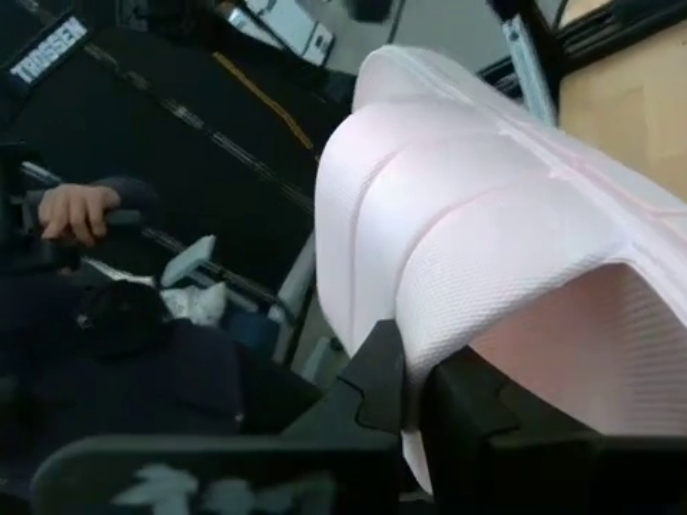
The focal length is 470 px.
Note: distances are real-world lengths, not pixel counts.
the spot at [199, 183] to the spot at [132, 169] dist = 0.3 meters
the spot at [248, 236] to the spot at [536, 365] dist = 2.3 meters
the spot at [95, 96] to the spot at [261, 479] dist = 2.4 meters
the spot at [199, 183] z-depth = 2.3 meters
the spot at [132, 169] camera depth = 2.2 meters
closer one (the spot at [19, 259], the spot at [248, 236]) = the spot at [19, 259]
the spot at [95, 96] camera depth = 2.1 meters
